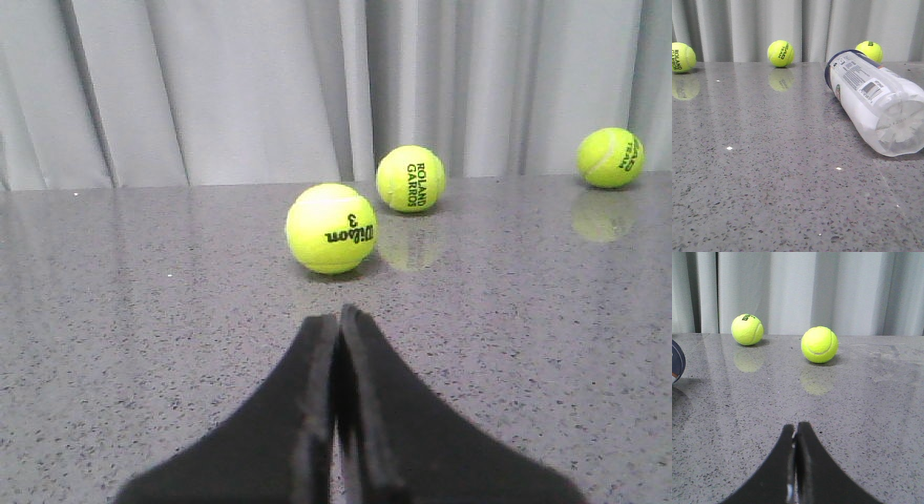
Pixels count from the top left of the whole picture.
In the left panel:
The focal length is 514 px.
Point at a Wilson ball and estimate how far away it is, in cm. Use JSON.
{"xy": [331, 227], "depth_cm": 36.2}
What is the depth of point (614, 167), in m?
0.541
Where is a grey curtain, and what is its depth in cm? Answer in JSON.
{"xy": [243, 85], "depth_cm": 62.7}
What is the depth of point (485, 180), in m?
0.640
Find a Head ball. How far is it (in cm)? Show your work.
Pixel: (609, 158)
Edge pixels: (611, 127), (611, 188)
Size in pixels = 188 - 127 = 61 px
Real size ≈ 6.5 cm
Depth = focal length · real size / size in pixels = 514 · 6.5 / 61 = 54.8 cm
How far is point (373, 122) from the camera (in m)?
0.646
